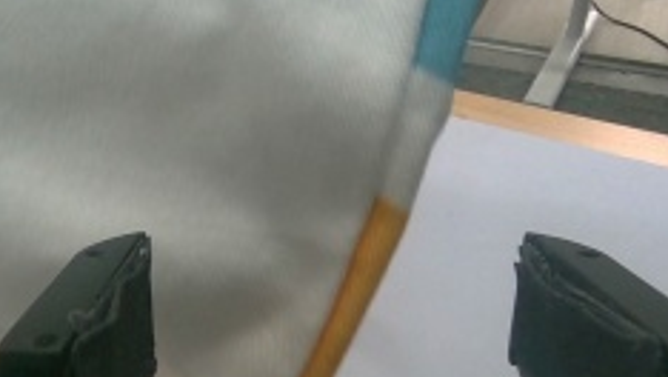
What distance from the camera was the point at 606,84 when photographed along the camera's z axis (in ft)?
5.392

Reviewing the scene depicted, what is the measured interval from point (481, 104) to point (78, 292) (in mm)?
423

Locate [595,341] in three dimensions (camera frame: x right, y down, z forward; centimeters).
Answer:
(3.4, 2.0, 8.4)

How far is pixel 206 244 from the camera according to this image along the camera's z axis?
0.468 ft

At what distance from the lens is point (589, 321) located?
0.278 ft

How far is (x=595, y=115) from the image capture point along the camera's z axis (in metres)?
1.542

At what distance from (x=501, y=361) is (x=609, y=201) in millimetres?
132

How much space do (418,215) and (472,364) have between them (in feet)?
0.332

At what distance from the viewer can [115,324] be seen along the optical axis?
3.02 inches

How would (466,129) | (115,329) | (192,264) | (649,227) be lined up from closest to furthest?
1. (115,329)
2. (192,264)
3. (649,227)
4. (466,129)

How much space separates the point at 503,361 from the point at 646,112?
4.740 feet

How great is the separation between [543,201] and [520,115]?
10.7 centimetres

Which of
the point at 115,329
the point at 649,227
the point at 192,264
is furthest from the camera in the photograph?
the point at 649,227

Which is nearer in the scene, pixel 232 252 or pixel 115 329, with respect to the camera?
pixel 115 329

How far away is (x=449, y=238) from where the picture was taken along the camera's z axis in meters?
0.350

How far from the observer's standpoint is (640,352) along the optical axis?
0.075 m

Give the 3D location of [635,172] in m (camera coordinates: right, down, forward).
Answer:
(0.178, -0.008, 0.386)

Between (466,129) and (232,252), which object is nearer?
(232,252)

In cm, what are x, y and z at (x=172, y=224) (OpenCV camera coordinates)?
(-3.7, 0.8, 14.1)

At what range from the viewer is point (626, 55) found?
5.640 ft

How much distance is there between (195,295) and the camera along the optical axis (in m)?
0.140

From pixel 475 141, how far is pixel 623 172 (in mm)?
88
